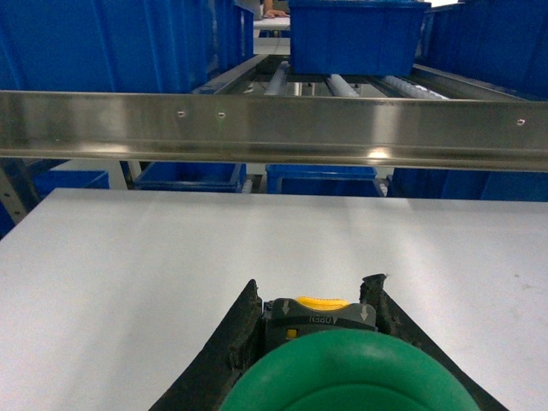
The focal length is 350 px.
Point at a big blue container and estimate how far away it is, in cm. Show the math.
Position in the image: (368, 38)
Edges: (291, 37), (418, 37)
Apparent size = 418 - 291 = 127 px
Actual size ~ 31.5 cm
Depth = focal length * actual size / apparent size = 350 * 31.5 / 127 = 86.8 cm
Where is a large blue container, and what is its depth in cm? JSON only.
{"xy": [305, 180], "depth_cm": 116.1}
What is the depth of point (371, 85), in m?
0.88
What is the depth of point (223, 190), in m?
1.08
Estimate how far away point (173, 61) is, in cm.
45.9
